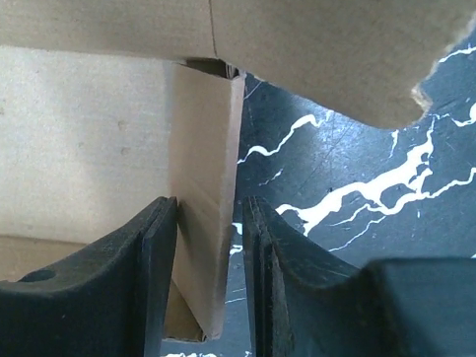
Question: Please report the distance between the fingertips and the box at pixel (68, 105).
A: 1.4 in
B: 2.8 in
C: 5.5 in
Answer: B

